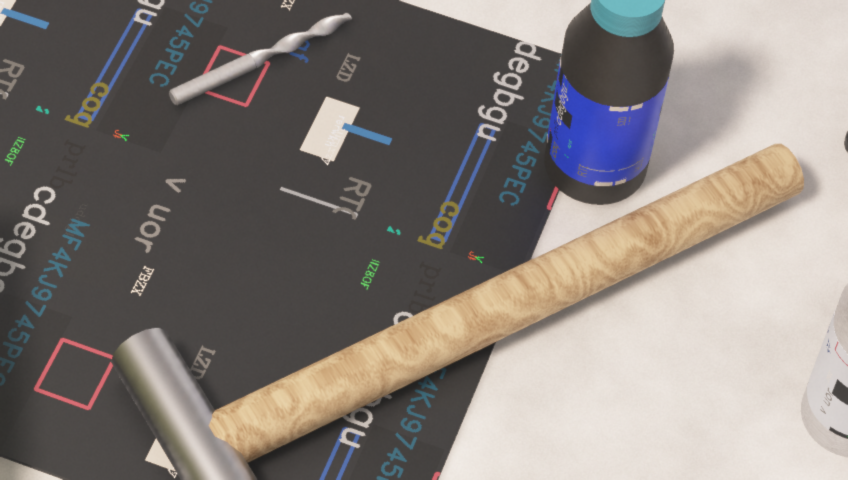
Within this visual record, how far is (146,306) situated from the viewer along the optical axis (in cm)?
104.6

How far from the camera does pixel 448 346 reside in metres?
1.019

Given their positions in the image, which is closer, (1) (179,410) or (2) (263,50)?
(1) (179,410)

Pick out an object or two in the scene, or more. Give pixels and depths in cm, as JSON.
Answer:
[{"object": "bottle", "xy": [608, 99], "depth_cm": 102.3}]

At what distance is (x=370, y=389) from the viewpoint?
1008 mm

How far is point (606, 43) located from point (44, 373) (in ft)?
0.895

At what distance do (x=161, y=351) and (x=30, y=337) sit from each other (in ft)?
0.217

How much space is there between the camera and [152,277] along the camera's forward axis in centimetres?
105.4

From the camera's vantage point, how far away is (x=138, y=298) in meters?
1.048

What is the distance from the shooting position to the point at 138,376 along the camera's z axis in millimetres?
1000

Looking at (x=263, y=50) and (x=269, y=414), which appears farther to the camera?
(x=263, y=50)

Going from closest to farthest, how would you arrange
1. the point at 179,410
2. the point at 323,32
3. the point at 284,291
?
the point at 179,410
the point at 284,291
the point at 323,32

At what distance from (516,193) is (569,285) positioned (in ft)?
0.222

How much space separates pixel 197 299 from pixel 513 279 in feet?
0.448

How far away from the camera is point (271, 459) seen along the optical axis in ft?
3.311

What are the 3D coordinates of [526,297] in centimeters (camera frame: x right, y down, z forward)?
(4.3, 2.4, 103.1)

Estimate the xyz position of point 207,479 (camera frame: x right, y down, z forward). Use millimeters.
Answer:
(-87, 96, 975)

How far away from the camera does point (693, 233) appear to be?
41.72 inches
